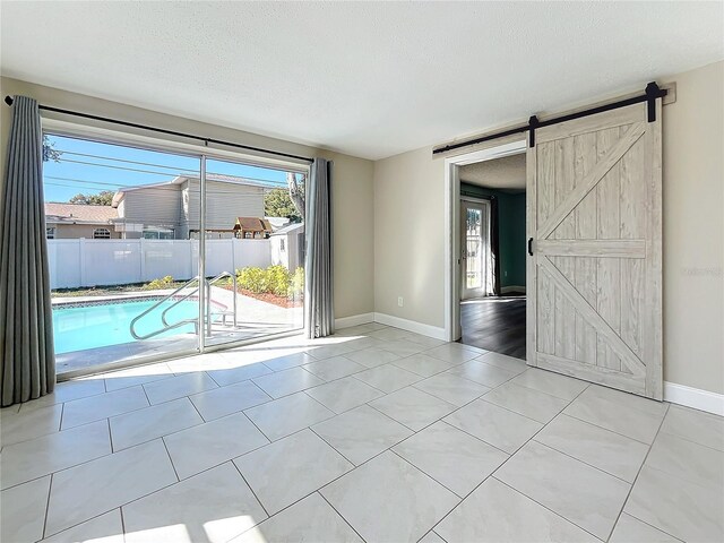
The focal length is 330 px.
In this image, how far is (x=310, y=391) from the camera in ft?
8.95

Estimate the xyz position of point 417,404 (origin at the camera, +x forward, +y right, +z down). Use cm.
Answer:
(250, 43, 101)

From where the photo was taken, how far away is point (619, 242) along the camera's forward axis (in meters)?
2.73

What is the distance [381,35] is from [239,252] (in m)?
2.78

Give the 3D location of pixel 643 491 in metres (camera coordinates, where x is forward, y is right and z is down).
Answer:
(1.60, 1.37, 1.07)

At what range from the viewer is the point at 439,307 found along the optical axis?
169 inches

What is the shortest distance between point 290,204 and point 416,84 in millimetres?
2294

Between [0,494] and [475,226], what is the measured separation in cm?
771

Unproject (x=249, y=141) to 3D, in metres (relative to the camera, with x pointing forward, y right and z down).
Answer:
(3.82, -1.31, -1.51)

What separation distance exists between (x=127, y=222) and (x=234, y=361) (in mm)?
1771

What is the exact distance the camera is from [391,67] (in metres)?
2.40

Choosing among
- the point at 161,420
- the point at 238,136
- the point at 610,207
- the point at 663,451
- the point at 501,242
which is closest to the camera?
the point at 663,451

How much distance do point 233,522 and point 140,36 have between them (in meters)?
2.79

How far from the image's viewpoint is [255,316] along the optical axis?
4227mm

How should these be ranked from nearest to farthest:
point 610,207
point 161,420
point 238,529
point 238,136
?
1. point 238,529
2. point 161,420
3. point 610,207
4. point 238,136

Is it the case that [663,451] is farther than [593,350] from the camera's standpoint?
No

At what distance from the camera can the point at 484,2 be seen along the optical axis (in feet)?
5.82

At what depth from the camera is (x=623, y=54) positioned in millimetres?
2246

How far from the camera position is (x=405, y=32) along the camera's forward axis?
2.02m

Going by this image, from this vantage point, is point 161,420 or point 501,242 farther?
point 501,242

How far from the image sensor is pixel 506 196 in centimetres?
817

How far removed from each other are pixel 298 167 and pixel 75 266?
102 inches

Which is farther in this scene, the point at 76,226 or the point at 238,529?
the point at 76,226
